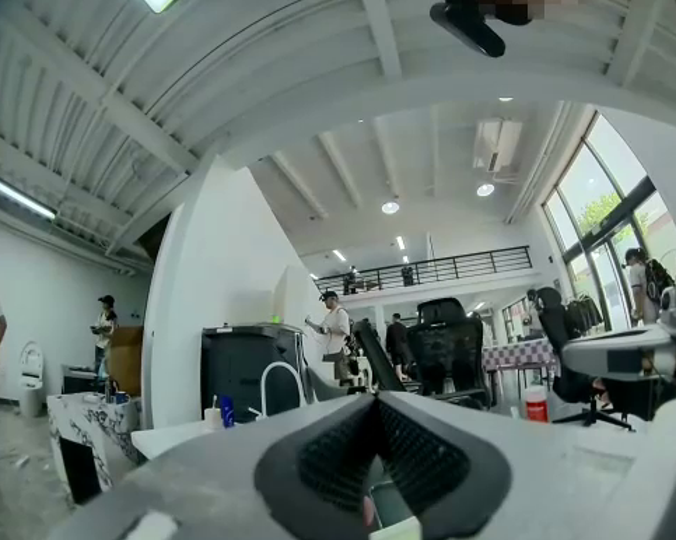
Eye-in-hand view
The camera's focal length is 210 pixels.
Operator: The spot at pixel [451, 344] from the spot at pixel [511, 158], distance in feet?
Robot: 19.3
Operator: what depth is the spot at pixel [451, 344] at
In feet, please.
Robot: 3.7
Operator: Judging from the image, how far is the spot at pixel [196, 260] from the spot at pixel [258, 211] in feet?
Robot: 7.1
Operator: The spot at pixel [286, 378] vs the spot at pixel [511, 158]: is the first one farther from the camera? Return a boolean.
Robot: False
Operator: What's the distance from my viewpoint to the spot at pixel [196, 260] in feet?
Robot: 4.3
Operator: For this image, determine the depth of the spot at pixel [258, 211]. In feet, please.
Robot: 10.7
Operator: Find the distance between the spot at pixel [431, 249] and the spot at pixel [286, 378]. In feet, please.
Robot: 20.1
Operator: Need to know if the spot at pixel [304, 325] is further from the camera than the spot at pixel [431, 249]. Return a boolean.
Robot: False
